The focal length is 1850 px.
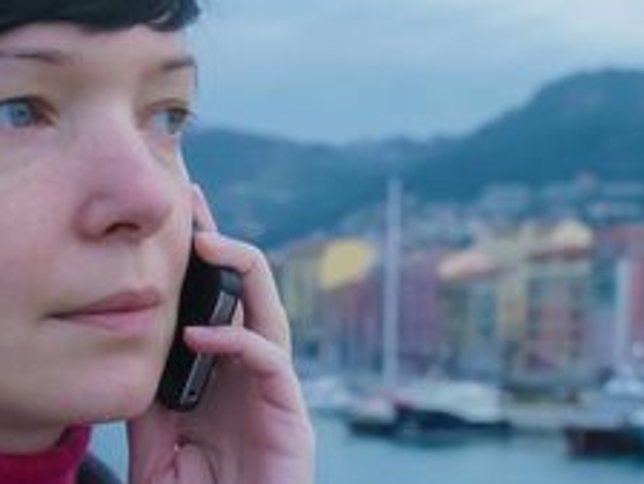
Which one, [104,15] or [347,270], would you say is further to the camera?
[347,270]

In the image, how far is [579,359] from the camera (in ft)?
57.7

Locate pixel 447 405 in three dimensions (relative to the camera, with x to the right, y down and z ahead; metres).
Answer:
(1.24, 1.60, 18.08)

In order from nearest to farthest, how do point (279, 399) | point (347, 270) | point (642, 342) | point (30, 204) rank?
point (30, 204) < point (279, 399) < point (347, 270) < point (642, 342)

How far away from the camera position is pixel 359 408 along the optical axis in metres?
17.8

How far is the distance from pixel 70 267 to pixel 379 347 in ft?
54.4

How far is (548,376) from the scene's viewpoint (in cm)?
1762

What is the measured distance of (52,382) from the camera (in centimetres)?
72

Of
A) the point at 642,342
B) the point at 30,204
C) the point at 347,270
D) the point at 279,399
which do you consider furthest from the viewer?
the point at 642,342

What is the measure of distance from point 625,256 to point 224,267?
16935 mm

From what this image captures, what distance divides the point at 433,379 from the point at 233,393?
56.3 feet

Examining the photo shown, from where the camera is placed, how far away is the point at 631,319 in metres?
17.1

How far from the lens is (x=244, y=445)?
2.82 ft

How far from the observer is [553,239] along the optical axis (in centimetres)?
1827

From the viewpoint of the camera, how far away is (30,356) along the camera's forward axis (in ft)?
2.36

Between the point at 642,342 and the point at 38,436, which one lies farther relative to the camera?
the point at 642,342

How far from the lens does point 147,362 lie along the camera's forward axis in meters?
0.75

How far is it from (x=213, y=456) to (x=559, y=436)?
17.8 meters

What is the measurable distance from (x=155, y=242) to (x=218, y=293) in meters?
0.06

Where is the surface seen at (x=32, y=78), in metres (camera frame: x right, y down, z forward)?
(-0.11, -0.06, 0.72)

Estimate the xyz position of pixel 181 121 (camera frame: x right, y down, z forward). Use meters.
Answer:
(-0.06, -0.05, 0.81)

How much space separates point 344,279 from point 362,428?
410 centimetres

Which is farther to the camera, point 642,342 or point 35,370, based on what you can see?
point 642,342
